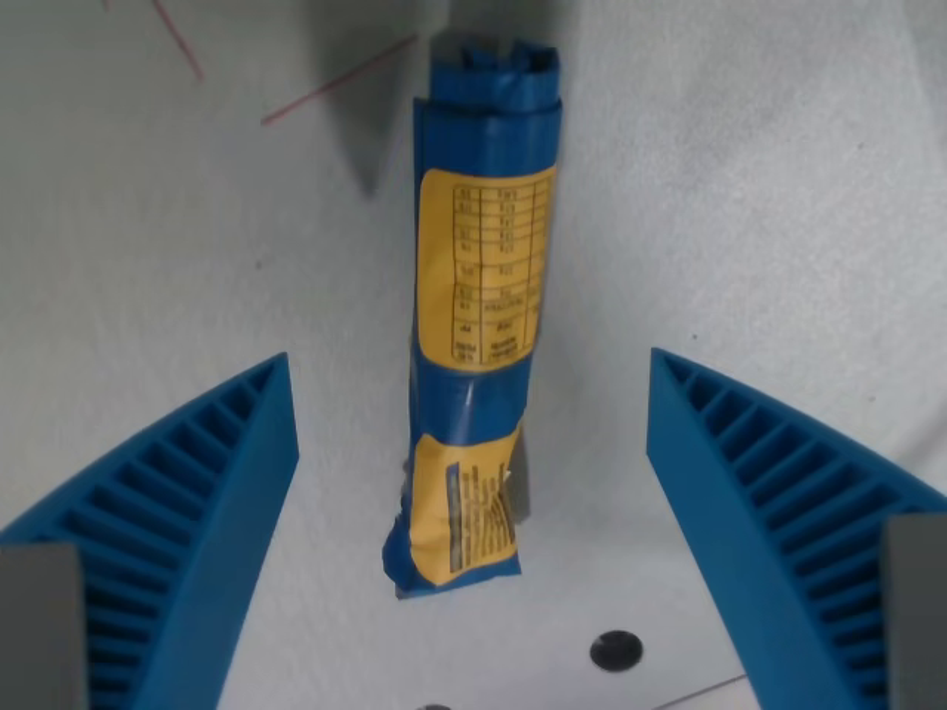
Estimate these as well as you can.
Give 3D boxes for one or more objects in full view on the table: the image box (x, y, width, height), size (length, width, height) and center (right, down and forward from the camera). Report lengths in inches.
blue rolled plastic packet: [383, 43, 179, 553], [5.8, 1.4, 1.5], [-0.1, -0.1, 9.3] in

